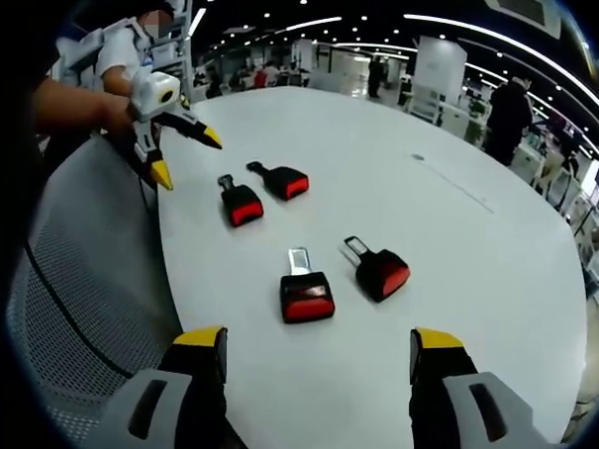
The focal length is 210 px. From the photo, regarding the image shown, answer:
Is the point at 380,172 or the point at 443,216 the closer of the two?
the point at 443,216

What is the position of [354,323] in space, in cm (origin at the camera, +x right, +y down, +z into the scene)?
(5.7, 10.4, 19.8)

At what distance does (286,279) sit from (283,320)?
0.04 m

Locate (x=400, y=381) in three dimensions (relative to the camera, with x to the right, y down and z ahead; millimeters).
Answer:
(97, 155, 146)

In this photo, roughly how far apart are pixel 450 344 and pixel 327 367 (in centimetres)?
13.4

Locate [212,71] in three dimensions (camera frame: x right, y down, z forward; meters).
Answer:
(-2.151, -3.686, 3.761)

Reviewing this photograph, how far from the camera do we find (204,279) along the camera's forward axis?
23.6cm

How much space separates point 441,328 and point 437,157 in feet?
1.80

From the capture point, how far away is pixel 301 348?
0.18 m

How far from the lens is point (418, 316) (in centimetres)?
19.7

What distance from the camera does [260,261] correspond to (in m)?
0.26

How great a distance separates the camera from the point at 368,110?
91.9 centimetres

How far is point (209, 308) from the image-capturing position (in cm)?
20.9

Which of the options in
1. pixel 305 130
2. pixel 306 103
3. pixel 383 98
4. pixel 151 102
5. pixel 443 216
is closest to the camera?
pixel 151 102

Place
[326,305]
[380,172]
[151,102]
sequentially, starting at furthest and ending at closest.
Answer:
[380,172] → [151,102] → [326,305]

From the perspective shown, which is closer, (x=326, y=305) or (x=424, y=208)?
(x=326, y=305)

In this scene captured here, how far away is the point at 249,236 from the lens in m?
0.29

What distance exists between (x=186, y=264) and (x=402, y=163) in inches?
20.06

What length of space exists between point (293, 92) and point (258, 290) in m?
1.47

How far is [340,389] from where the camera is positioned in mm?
148

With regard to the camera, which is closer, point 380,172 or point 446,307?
point 446,307

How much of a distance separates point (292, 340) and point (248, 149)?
463 millimetres

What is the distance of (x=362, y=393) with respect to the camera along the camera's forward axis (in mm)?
143
